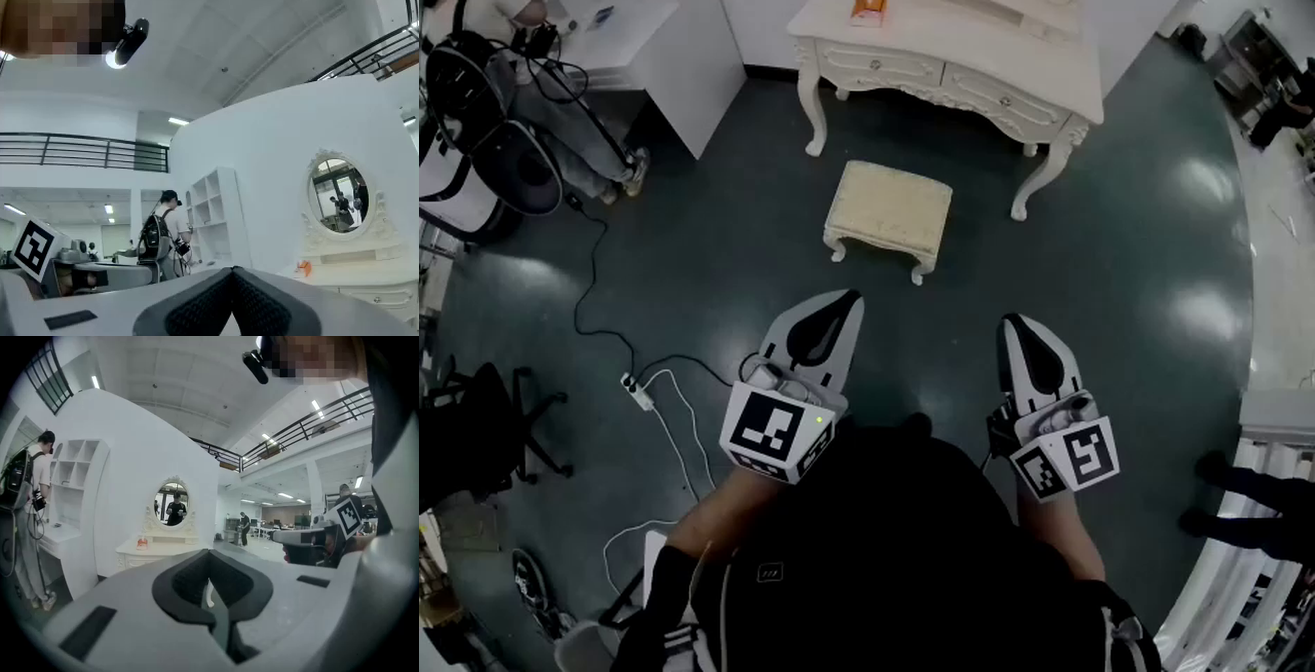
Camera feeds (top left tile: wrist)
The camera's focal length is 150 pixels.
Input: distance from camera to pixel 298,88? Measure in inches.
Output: 50.7 in, roughly.
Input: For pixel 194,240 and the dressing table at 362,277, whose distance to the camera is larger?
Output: Pixel 194,240, it's more distant.
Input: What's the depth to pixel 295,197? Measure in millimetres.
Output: It's roughly 1166 mm from the lens.
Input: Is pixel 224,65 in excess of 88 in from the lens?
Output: yes
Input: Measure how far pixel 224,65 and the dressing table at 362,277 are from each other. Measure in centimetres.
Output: ~545.3 cm
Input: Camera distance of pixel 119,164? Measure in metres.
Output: Close to 3.510 m.
